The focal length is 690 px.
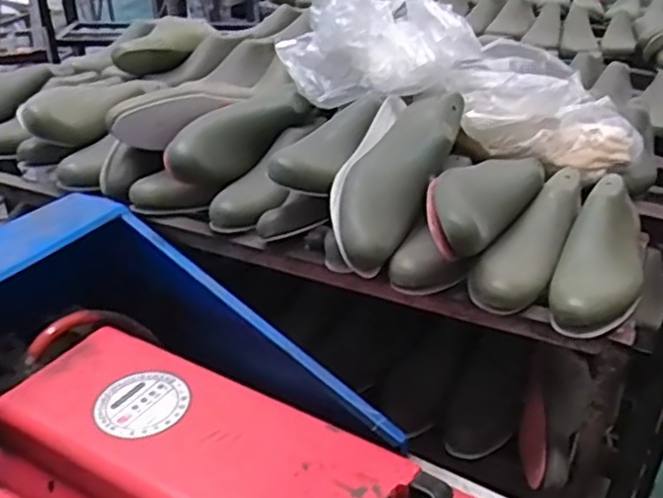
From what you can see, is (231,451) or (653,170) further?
(653,170)

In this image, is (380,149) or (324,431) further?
(380,149)

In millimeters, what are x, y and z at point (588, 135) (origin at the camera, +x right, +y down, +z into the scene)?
(343, -152, 909)

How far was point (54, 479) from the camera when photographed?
69.9 cm

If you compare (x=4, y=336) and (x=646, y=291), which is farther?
(x=646, y=291)

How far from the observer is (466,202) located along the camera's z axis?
707 mm

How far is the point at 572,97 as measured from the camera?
0.975 meters

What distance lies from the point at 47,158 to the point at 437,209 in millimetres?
615

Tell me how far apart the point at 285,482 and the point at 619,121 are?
0.656 meters

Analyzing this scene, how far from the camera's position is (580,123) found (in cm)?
93.2

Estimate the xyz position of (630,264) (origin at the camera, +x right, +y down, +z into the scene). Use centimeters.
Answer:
(33.5, 1.7, 76.0)

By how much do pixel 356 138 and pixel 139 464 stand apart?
0.466 meters

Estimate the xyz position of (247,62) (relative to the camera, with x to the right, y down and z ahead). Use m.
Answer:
(-0.152, -0.339, 1.245)

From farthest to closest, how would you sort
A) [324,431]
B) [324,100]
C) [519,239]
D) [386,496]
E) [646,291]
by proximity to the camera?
[646,291] > [324,100] > [519,239] > [324,431] > [386,496]

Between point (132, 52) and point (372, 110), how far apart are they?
556mm

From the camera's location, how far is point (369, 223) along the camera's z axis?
76.2 cm

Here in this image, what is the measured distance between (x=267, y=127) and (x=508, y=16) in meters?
1.049

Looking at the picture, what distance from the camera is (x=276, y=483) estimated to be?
631 millimetres

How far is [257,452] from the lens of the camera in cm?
66.2

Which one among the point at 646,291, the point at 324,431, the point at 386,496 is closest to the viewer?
the point at 386,496

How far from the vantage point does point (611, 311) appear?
70.0 cm

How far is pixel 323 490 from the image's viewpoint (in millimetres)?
623

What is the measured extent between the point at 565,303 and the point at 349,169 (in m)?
0.288
